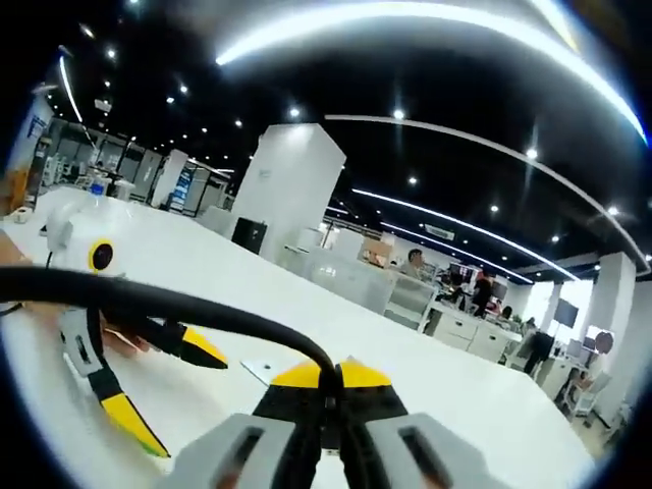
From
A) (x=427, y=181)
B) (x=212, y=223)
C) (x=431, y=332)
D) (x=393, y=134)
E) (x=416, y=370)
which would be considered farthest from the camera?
(x=427, y=181)

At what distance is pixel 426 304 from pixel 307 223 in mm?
2069

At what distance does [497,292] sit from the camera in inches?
145.84

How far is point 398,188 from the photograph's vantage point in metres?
4.411

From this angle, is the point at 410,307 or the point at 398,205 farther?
the point at 398,205

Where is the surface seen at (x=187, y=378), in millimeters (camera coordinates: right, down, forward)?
(-149, 127, 165)

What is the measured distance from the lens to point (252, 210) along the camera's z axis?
9.277ft

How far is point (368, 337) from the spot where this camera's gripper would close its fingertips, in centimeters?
41.1

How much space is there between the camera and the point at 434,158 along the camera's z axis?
2.896m

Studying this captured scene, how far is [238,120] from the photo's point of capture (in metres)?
3.142

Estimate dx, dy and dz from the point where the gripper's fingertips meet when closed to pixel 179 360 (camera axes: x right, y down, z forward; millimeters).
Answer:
(-183, 62, 56)

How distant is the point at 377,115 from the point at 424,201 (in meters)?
2.521

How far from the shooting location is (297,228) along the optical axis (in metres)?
3.055

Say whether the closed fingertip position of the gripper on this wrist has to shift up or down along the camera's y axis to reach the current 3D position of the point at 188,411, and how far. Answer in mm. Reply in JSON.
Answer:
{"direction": "down", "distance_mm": 83}

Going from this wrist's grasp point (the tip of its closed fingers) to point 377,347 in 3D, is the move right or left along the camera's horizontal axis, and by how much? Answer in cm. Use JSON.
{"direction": "right", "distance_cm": 9.8}

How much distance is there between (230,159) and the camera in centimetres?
442.4

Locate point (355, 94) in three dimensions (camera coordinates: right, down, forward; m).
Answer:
(0.330, -2.102, 2.166)

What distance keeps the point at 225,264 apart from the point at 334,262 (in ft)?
1.738

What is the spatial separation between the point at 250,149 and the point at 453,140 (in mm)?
4165

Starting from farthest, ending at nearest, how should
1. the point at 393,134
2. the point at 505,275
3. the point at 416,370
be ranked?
the point at 505,275 → the point at 393,134 → the point at 416,370

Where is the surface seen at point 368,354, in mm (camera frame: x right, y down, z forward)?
(80, 198, 409)

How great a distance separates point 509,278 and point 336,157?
5366 millimetres

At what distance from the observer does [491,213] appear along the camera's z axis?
11.137 feet

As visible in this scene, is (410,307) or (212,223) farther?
(410,307)

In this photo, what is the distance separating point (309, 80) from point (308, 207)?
1856 millimetres

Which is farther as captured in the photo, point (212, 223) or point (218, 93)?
point (218, 93)

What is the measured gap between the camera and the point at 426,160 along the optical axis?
120.00 inches
